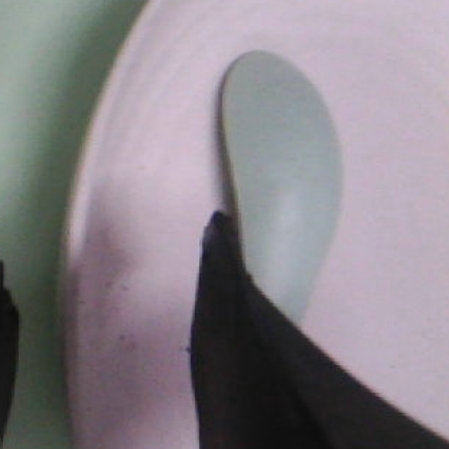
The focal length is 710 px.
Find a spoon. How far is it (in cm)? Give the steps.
Location: (280, 133)
Endpoints: (267, 53), (307, 302)
Apparent span = √((307 - 267)² + (302 - 53)²) = 252 px
Real span ≈ 6.4 cm
Depth = focal length × real span / apparent span = 710 × 6.4 / 252 = 18.0 cm
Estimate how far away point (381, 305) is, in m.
0.20
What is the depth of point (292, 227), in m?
0.17
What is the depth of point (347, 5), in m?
0.21
